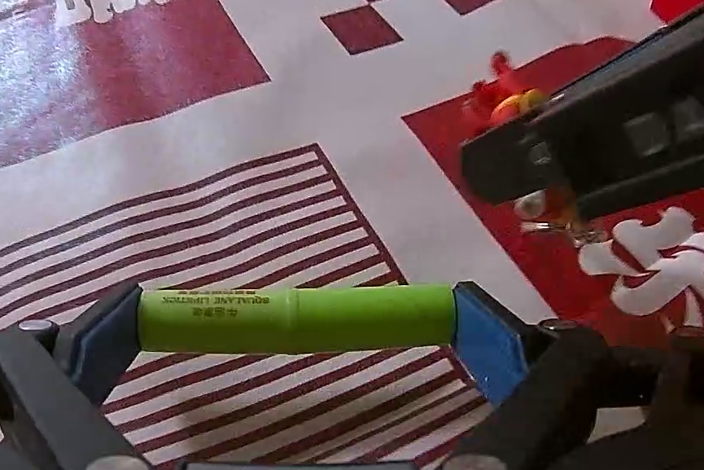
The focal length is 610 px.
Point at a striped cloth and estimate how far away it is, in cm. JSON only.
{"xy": [278, 219], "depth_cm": 20.4}
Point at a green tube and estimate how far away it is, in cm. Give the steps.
Position in the image: (292, 318)
Opposite edges: (296, 289), (297, 353)
Apparent size = √((297 − 296)² + (353 − 289)²) = 64 px
Real size ≈ 1.5 cm
Distance = focal length × real size ÷ apparent size = 610 × 1.5 ÷ 64 = 14.3 cm
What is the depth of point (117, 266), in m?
0.189
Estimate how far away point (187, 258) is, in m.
0.193
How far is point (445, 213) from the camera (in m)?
0.206
